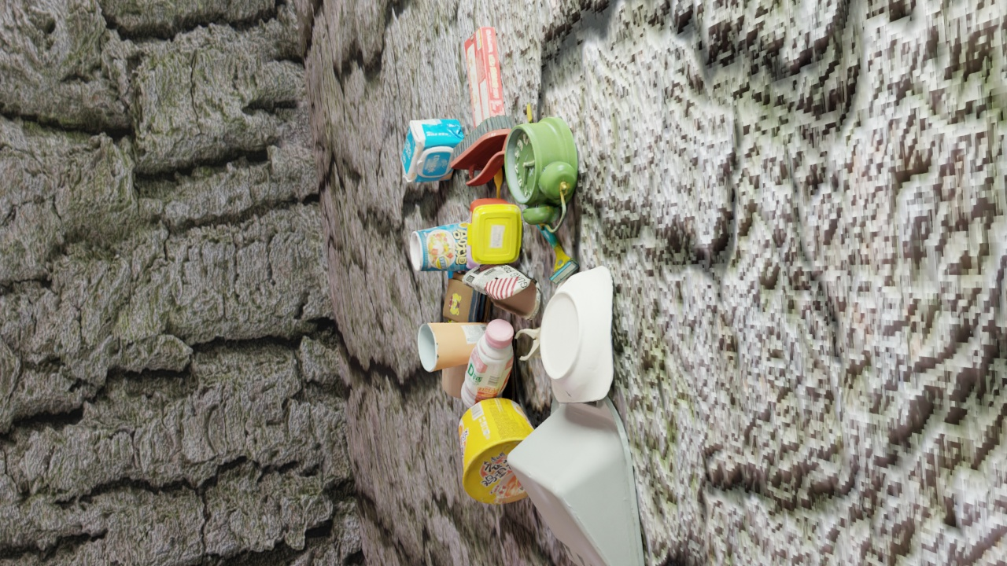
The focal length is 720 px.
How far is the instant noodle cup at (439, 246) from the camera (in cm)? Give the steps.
Opposite edges: (409, 246), (466, 246)
True size across the line of sight ≈ 10.1 cm
Size in pixels = 466 - 409 = 57 px
Distance from the camera = focal length × true size / size in pixels = 720 × 10.1 / 57 = 127.6 cm
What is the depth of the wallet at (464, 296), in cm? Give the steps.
Opposite edges: (462, 271), (462, 322)
True size across the line of sight ≈ 8.9 cm
Size in pixels = 322 - 271 = 51 px
Distance from the camera = focal length × true size / size in pixels = 720 × 8.9 / 51 = 125.6 cm
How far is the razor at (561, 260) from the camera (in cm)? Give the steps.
Opposite edges: (536, 206), (567, 278)
True size across the line of sight ≈ 10.4 cm
Size in pixels = √((567 - 536)² + (278 - 206)²) = 78 px
Distance from the camera = focal length × true size / size in pixels = 720 × 10.4 / 78 = 96.0 cm
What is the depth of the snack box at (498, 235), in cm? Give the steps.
Opposite edges: (494, 198), (494, 264)
True size across the line of sight ≈ 10.0 cm
Size in pixels = 264 - 198 = 66 px
Distance from the camera = focal length × true size / size in pixels = 720 × 10.0 / 66 = 109.1 cm
